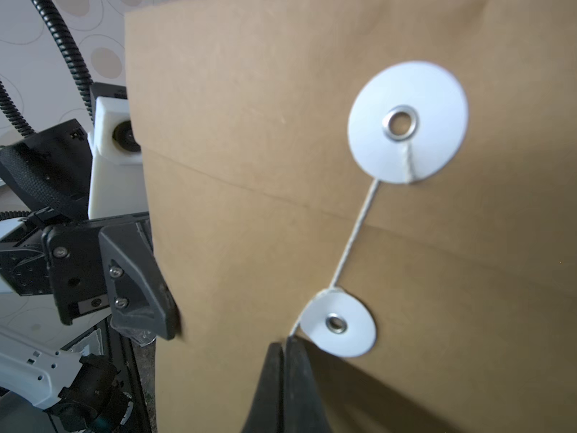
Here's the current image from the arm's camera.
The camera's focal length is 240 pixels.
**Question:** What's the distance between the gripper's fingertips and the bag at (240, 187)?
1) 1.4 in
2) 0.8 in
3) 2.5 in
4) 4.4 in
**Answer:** 3

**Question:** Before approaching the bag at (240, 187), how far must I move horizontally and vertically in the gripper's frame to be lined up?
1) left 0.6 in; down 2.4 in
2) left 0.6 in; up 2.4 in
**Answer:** 2

